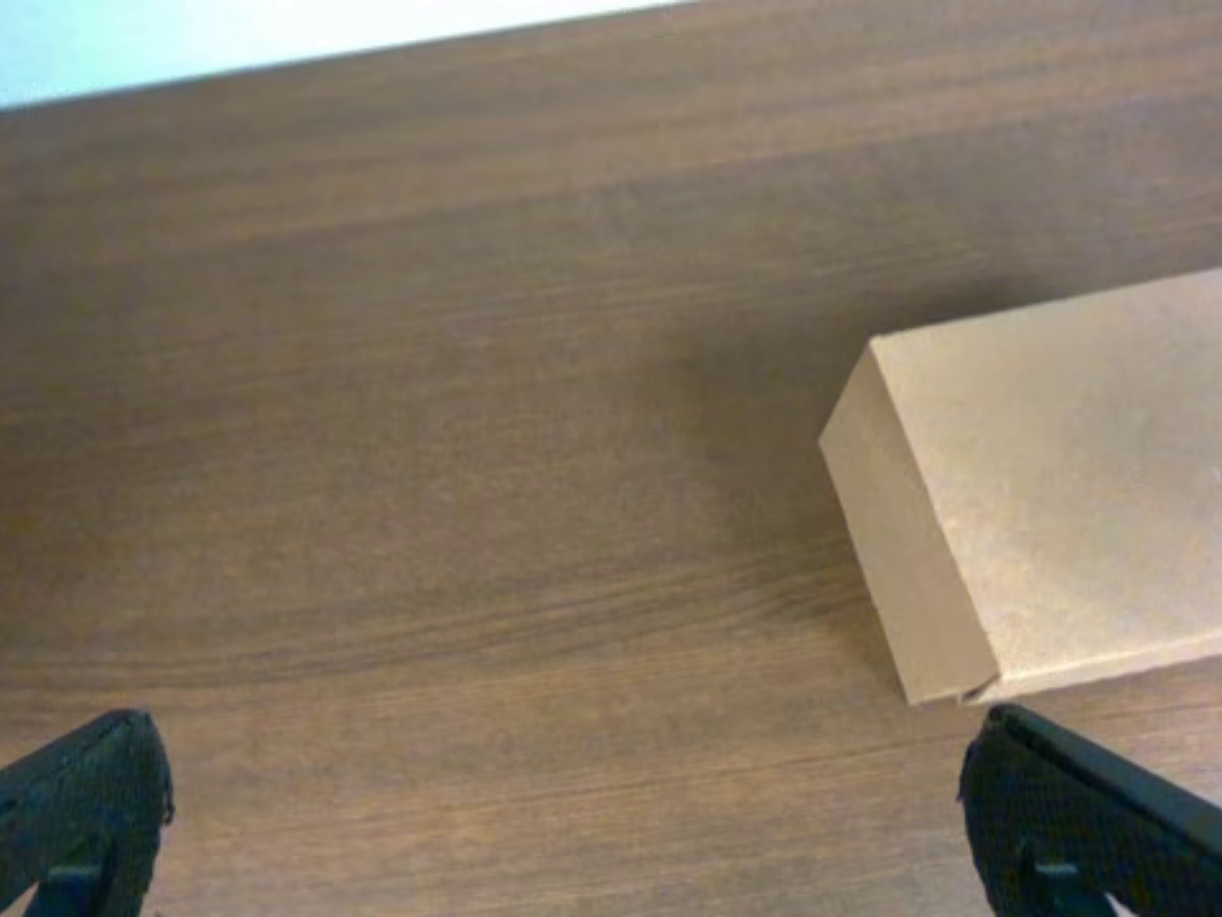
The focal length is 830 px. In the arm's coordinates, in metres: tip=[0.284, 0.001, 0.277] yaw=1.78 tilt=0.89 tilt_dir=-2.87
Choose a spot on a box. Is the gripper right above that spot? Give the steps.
Box: pixel (1106, 454)
Going straight down, the gripper lands at: (626, 817)
Offset right in the picture ≈ 0.178 m
Offset up in the picture ≈ 0.120 m
Picture right, in the arm's axes = (cos(yaw), sin(yaw)) = (cos(1.78), sin(1.78)) = (-0.208, 0.978)
Picture up, in the arm's axes = (-sin(yaw), cos(yaw)) = (-0.978, -0.208)
Move = offset right × picture right + offset up × picture up = 0.178 × (-0.208, 0.978) + 0.120 × (-0.978, -0.208) = (-0.154, 0.149) m
Target = tip + move = (0.284, 0.001) + (-0.154, 0.149) = (0.130, 0.150) m
Length of the move = √((-0.154)² + 0.149²) = 0.214 m
Lined up (within 0.02 m)? 0.214 ≥ 0.02, so no
